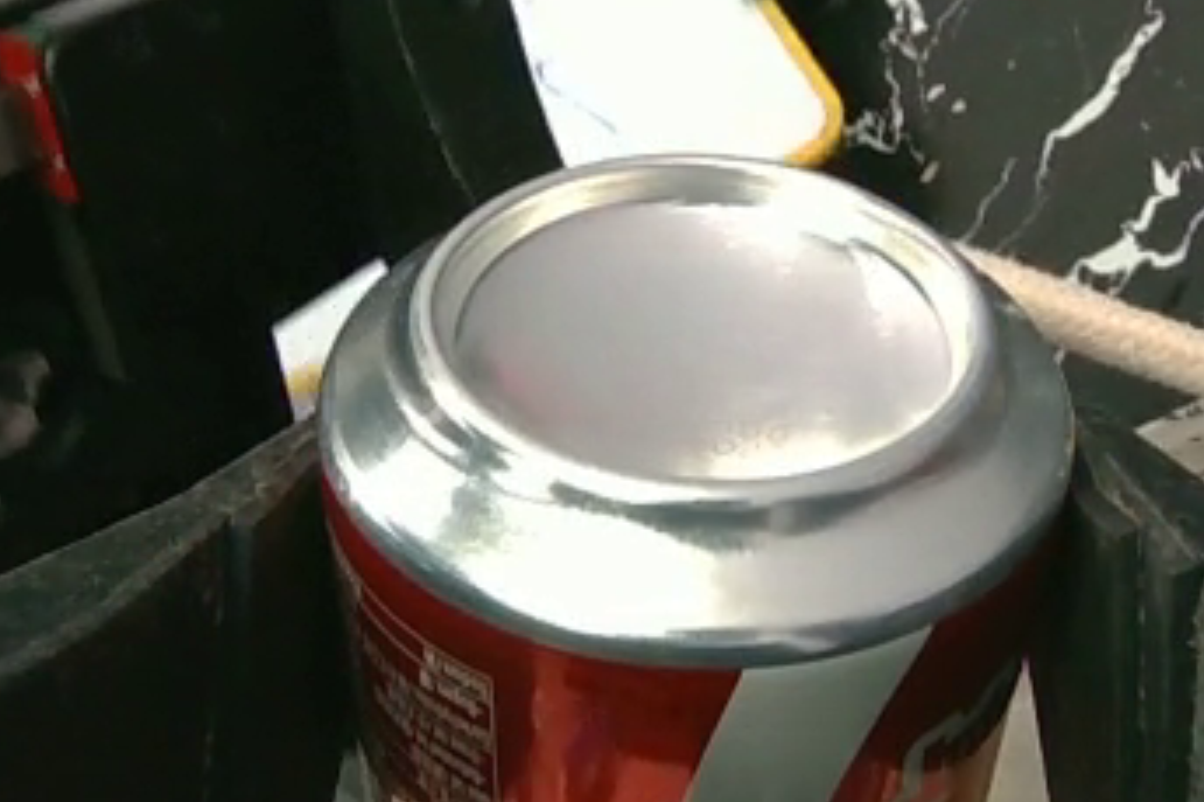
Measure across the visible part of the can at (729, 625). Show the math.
Physical span ≈ 5.3 cm
Endpoints: (351, 625), (1027, 625)
Span in pixels = 1027 − 351 = 676 px
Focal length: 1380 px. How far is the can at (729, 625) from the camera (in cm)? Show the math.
Depth = focal length × physical span ÷ span in pixels = 1380 × 5.3 ÷ 676 = 10.8 cm
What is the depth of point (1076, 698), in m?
0.117
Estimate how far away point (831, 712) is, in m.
0.100
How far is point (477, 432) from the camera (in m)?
0.102
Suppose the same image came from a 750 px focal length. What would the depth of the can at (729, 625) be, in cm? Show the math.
Depth = focal length × physical span ÷ span in pixels = 750 × 5.3 ÷ 676 = 5.9 cm
